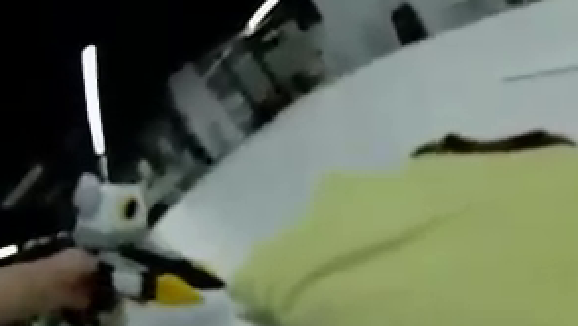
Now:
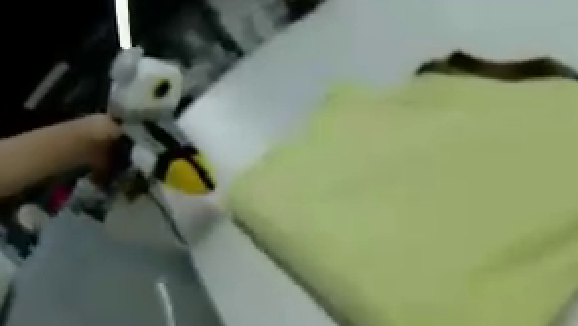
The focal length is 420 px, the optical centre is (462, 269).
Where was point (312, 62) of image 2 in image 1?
[260, 189]
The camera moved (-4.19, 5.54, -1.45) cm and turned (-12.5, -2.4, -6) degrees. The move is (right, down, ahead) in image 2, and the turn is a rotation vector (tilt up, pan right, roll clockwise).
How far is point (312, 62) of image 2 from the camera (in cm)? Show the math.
In image 1: (260, 189)
Lens distortion: too large to triangulate
Depth by eye: about 70.5 cm
